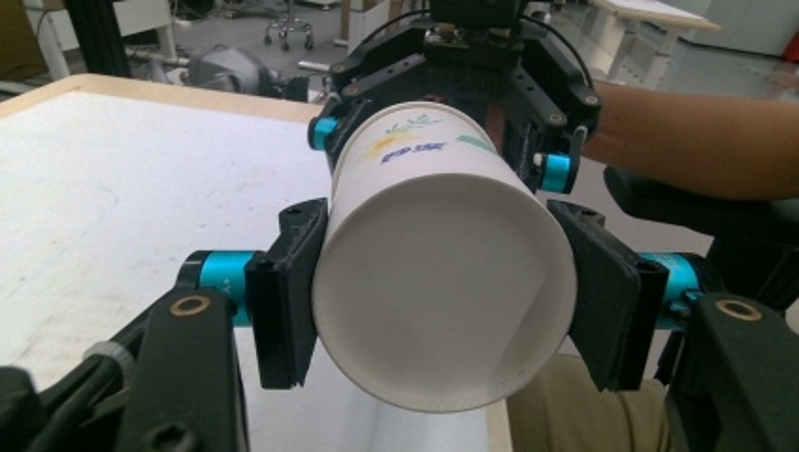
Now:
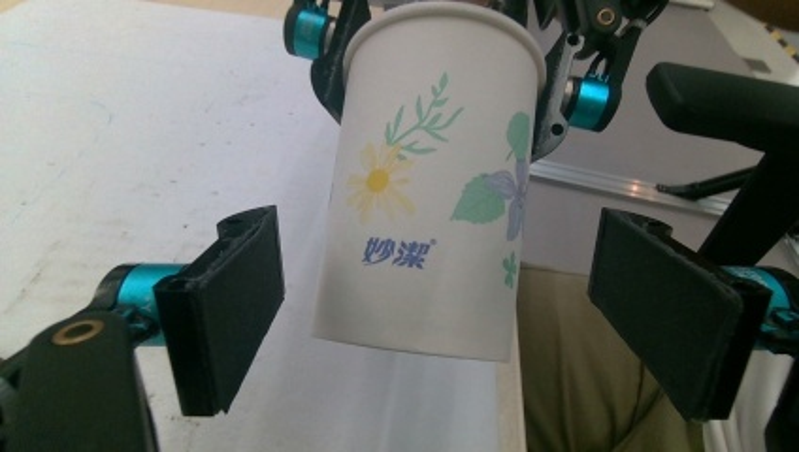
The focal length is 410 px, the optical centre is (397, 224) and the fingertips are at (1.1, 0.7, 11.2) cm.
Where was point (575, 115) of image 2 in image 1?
[546, 181]
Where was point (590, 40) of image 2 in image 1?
[549, 132]
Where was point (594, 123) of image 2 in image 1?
[562, 186]
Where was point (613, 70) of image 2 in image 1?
[570, 152]
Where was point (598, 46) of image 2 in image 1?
[555, 136]
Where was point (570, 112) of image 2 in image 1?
[541, 180]
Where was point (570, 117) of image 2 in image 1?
[542, 184]
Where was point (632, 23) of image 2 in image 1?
[577, 128]
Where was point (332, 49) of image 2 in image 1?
[343, 139]
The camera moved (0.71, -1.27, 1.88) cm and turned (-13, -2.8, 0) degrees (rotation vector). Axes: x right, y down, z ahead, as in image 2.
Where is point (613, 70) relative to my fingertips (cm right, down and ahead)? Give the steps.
Same point in image 1: (570, 152)
Lens distortion: small, but the shift is too small to rely on once the turn is undone
Depth ~ 13.1 cm
Right of the camera = (x - centre x) * depth / focal length = (613 - 397) * 13.1 / 410 = 6.9 cm
Down from the camera = (y - centre y) * depth / focal length = (70 - 224) * 13.1 / 410 = -4.9 cm
Offset = (right, down, depth) - fingertips = (6.9, -4.9, 13.1) - (1.1, 0.7, 11.2) = (5.8, -5.6, 1.9) cm
If I closed now, would that point be between the fingertips? no
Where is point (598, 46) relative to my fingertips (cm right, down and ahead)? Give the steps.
Same point in image 1: (555, 136)
Lens distortion: small, but the shift is too small to rely on once the turn is undone
Depth ~ 13.2 cm
Right of the camera = (x - centre x) * depth / focal length = (598 - 397) * 13.2 / 410 = 6.5 cm
Down from the camera = (y - centre y) * depth / focal length = (46 - 224) * 13.2 / 410 = -5.7 cm
Offset = (right, down, depth) - fingertips = (6.5, -5.7, 13.2) - (1.1, 0.7, 11.2) = (5.4, -6.4, 2.0) cm
If I closed now, would that point be between the fingertips? no
